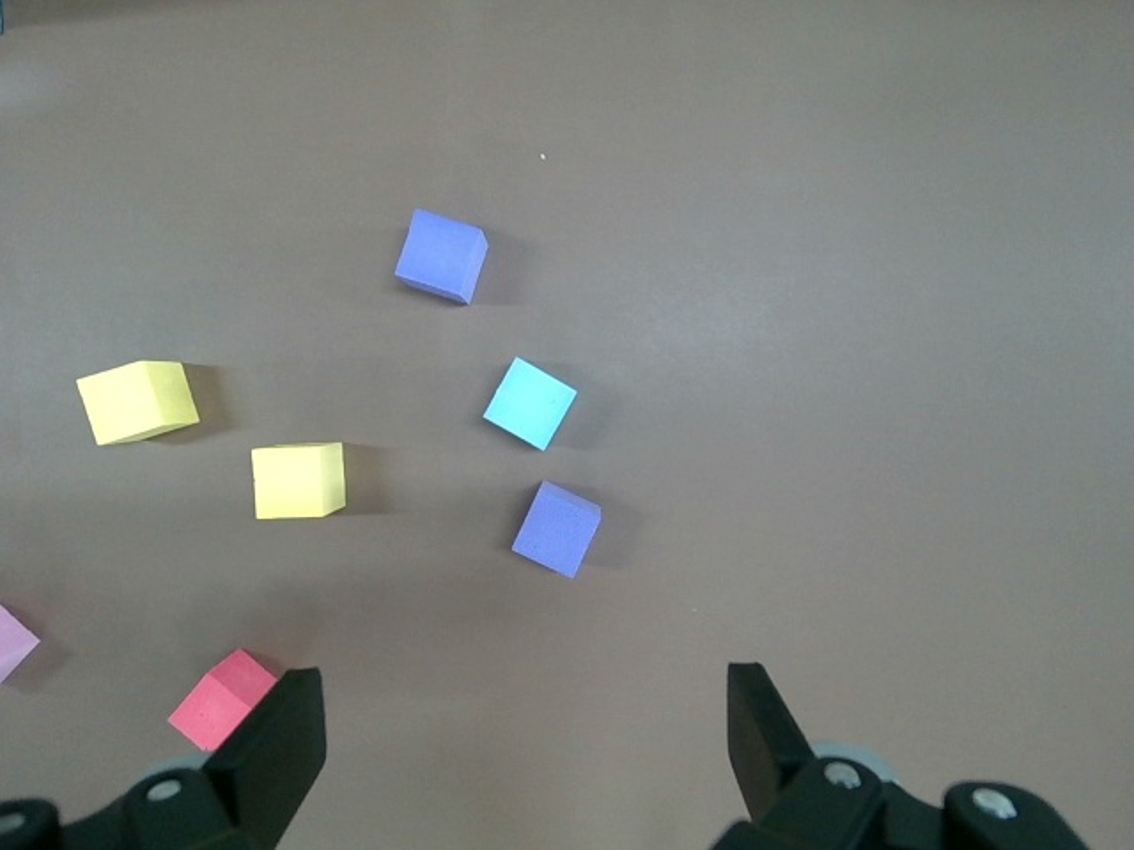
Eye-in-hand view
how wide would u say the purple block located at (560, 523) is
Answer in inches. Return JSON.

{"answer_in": 2.4}

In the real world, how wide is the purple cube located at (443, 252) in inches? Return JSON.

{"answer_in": 2.7}

